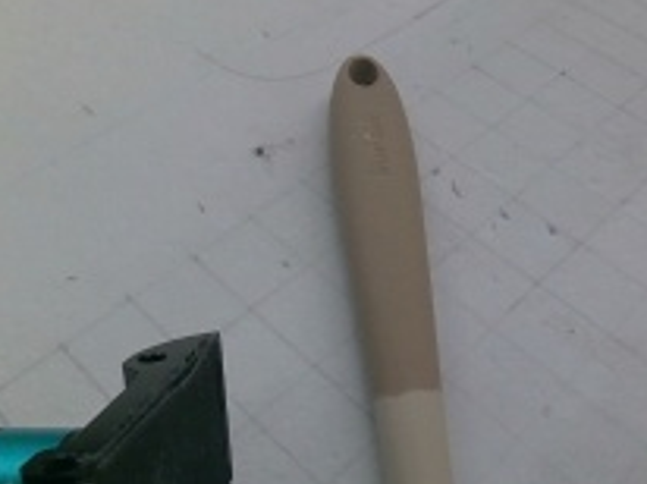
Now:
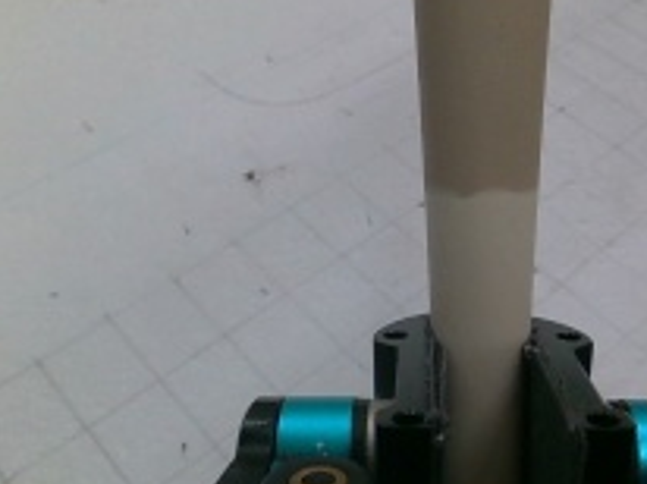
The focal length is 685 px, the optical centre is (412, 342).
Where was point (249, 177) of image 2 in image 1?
[259, 152]
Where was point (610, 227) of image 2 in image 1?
[623, 186]
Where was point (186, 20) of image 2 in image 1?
out of view
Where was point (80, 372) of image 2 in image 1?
[106, 353]
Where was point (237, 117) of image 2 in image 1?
[239, 94]
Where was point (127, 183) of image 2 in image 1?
[134, 164]
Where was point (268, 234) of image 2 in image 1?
[284, 207]
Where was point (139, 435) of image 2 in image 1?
hidden
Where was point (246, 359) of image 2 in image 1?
[275, 332]
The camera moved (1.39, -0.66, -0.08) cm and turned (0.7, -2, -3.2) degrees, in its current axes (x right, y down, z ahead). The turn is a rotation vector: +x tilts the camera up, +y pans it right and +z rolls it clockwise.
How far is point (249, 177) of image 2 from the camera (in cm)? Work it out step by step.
In image 1: (259, 152)
Lens distortion: small
Without the rotation = (259, 152) rotated by (-0.7, 2, 3.2) degrees = (295, 155)
Disparity in x = 295 − 249 = 46 px
Pixels from centre = 295 − 412 = -117 px
Depth = (focal length × move right − pixels from centre × move ahead) ÷ disparity = (685 × 1.39 − (-117) × (-0.08)) ÷ 46 = (952.15 − 9.36) ÷ 46 = 942.79 ÷ 46 = 20.5 cm
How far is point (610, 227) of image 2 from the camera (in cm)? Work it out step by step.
In image 1: (623, 186)
Lens distortion: small
Without the rotation = (623, 186) rotated by (-0.7, 2, 3.2) degrees = (657, 206)
Disparity in x = 657 − 610 = 47 px
Pixels from centre = 657 − 412 = 245 px
Depth = (focal length × move right − pixels from centre × move ahead) ÷ disparity = (685 × 1.39 − 245 × (-0.08)) ÷ 47 = (952.15 − (-19.6)) ÷ 47 = 971.75 ÷ 47 = 20.7 cm
